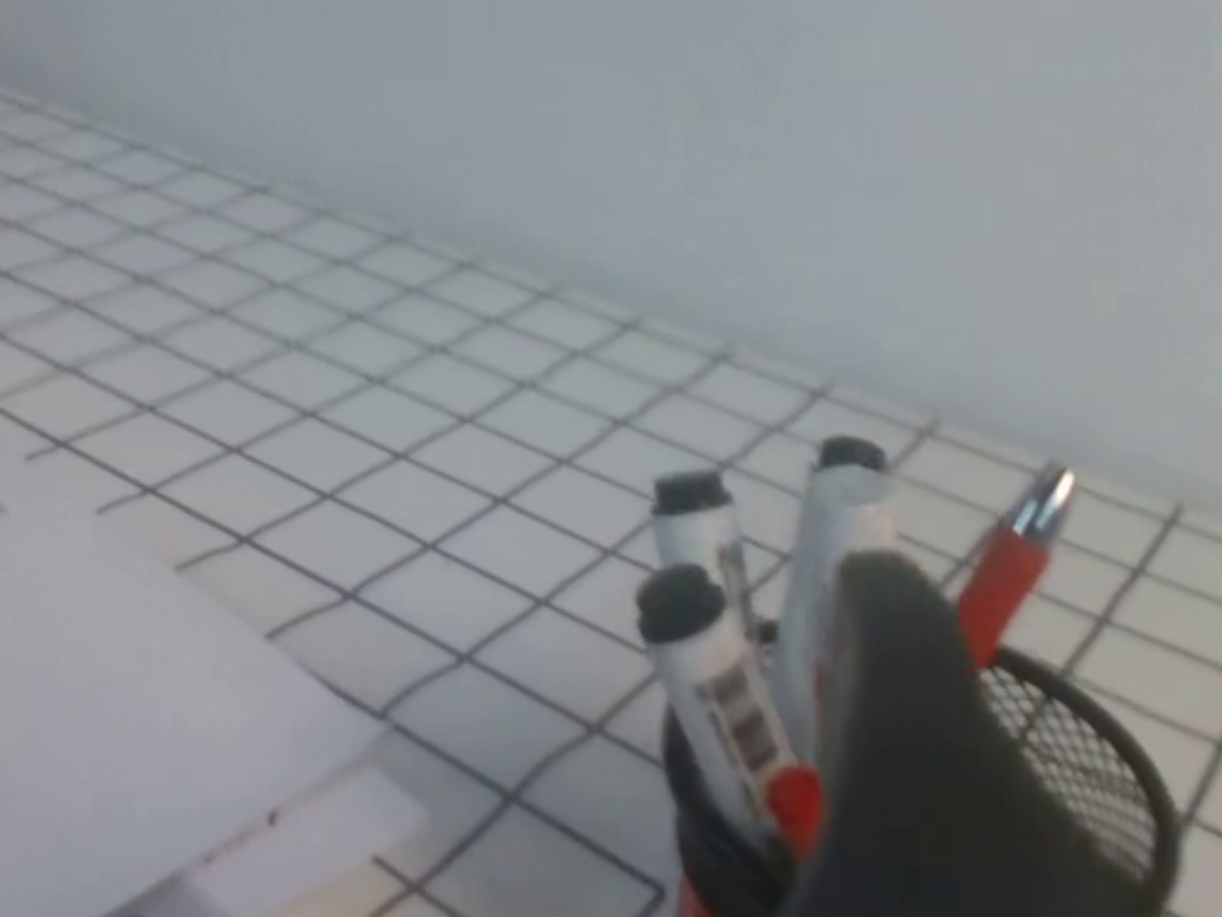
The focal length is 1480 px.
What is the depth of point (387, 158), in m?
0.736
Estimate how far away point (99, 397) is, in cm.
56.8
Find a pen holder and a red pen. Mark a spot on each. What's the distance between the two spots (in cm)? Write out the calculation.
Pen holder: at (1097, 773), depth ≈ 43.9 cm
Red pen: at (1011, 569), depth ≈ 29.1 cm
Offset in the image plane ≈ 10.7 cm
Depth offset = 43.9 - 29.1 = 14.8 cm
Distance = √(offset in the image plane² + depth offset²) = √(10.7² + 14.8²) = 18.3 cm
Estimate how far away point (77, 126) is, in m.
0.850
